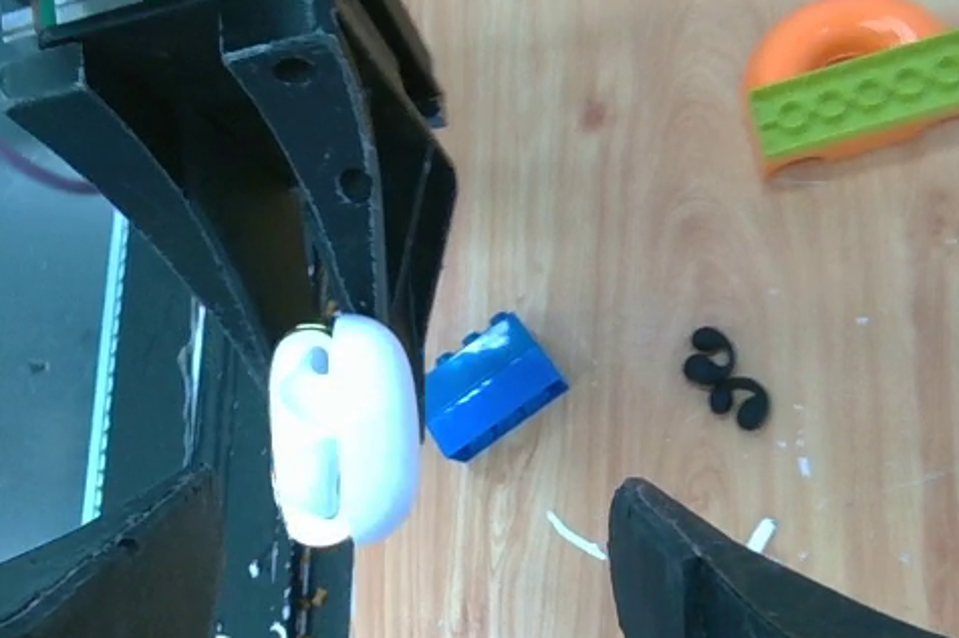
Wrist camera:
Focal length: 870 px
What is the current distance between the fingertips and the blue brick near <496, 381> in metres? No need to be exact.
0.25 metres
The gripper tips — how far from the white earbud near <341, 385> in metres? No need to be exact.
0.05 metres
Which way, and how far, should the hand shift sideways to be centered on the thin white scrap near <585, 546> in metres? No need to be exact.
0.07 metres to the right
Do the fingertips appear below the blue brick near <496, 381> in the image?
yes
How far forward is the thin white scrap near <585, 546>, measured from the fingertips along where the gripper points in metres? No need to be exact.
0.12 metres
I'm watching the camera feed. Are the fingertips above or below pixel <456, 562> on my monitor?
above
